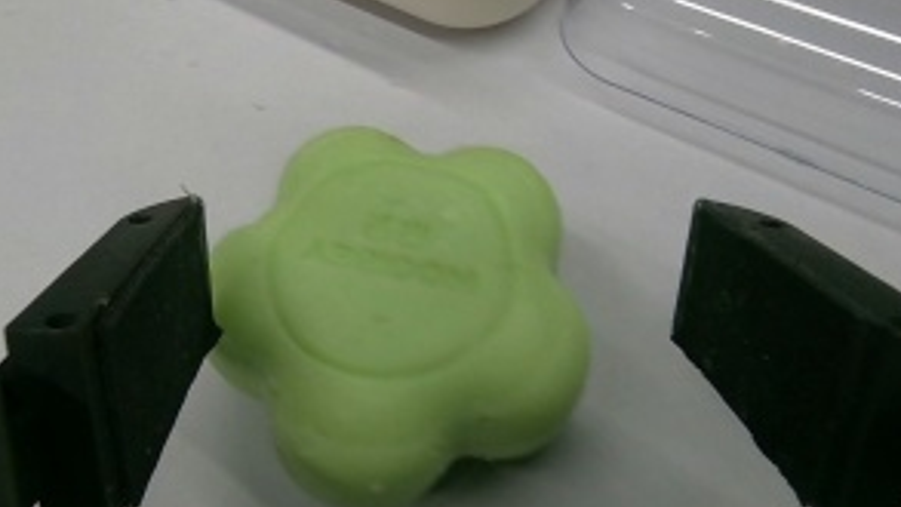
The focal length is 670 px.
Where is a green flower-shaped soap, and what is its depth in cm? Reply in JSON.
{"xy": [407, 308], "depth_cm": 10.1}
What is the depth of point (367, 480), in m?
0.09
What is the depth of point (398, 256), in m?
0.10
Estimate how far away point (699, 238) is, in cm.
9.3
